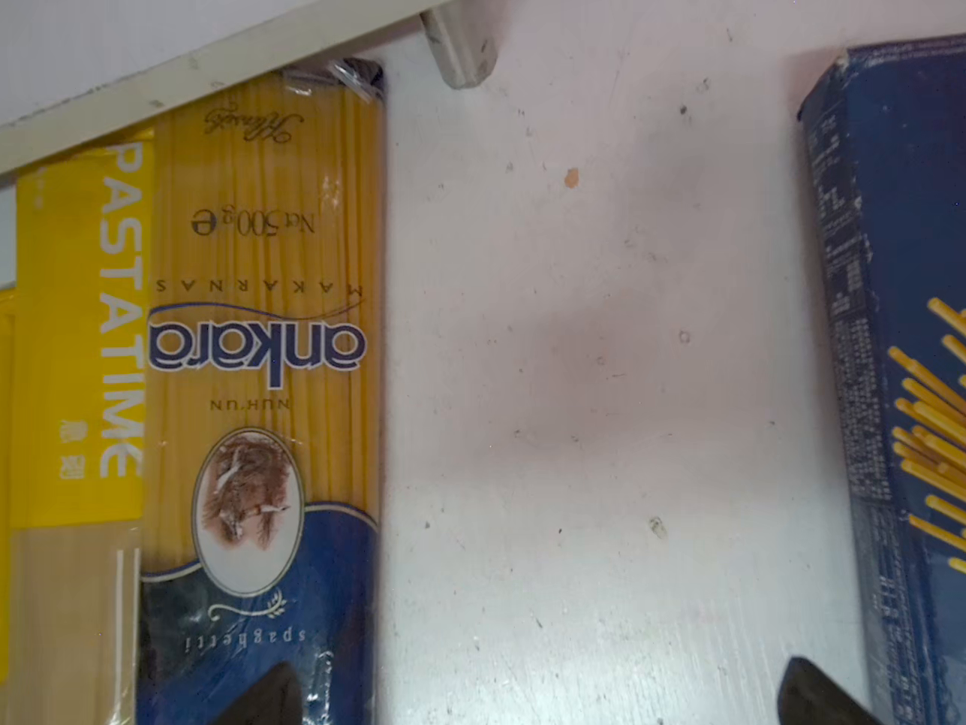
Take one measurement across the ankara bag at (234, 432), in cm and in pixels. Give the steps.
Actual size ≈ 8.6 cm
Edge pixels: (147, 432), (383, 433)
Size in pixels = √((383 − 147)² + (433 − 432)²) = 236 px
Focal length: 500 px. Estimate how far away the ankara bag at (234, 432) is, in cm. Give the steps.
Depth = focal length × actual size ÷ size in pixels = 500 × 8.6 ÷ 236 = 18.2 cm
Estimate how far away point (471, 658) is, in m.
0.201
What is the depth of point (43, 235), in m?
0.206
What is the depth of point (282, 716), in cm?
8.6
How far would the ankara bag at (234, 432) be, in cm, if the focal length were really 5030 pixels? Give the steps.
Depth = focal length × actual size ÷ size in pixels = 5030 × 8.6 ÷ 236 = 183.3 cm
